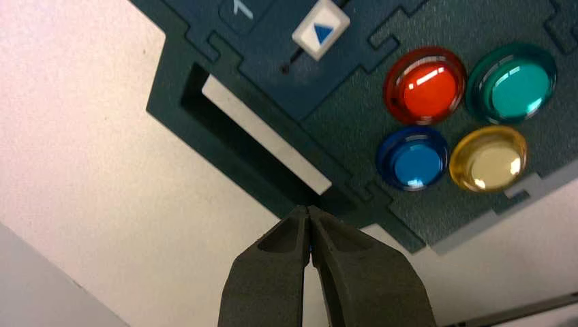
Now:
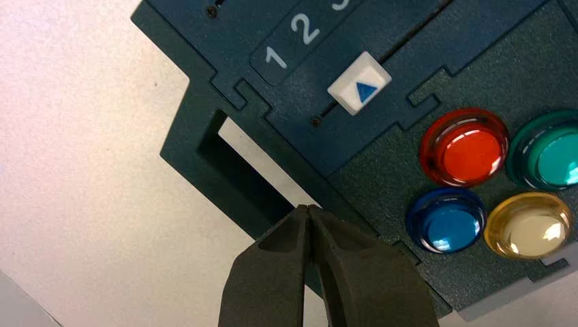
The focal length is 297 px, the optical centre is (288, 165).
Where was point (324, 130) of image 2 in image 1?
[293, 77]
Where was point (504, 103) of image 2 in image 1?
[460, 40]
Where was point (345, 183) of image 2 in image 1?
[317, 127]
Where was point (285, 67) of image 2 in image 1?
[252, 17]
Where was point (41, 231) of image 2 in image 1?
[53, 200]
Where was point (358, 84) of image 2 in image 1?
[315, 26]
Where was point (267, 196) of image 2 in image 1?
[250, 147]
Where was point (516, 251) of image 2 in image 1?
[480, 185]
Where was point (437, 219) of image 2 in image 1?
[405, 157]
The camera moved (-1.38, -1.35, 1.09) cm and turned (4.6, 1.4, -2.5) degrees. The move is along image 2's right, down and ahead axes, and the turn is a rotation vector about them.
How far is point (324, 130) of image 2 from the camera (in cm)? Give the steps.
Match in image 1: (293, 77)
Lens distortion: small
Corrected for the turn = (293, 77) rotated by (-4.6, -1.4, 2.5) degrees = (289, 103)
Disparity in x = 289 - 324 = -35 px
Pixels from centre = 289 - 288 = 1 px
Depth = (focal length * move right - pixels from centre * move ahead) / disparity = (297 * (-1.38) - 1 * 1.09) / (-35) = (-409.86 - 1.09) / (-35) = -410.95 / (-35) = 11.7 cm
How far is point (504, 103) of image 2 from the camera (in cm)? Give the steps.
Match in image 1: (460, 40)
Lens distortion: small
Corrected for the turn = (460, 40) rotated by (-4.6, -1.4, 2.5) degrees = (450, 76)
Disparity in x = 450 - 504 = -54 px
Pixels from centre = 450 - 288 = 162 px
Depth = (focal length * move right - pixels from centre * move ahead) / disparity = (297 * (-1.38) - 162 * 1.09) / (-54) = (-409.86 - 176.58) / (-54) = -586.44 / (-54) = 10.9 cm
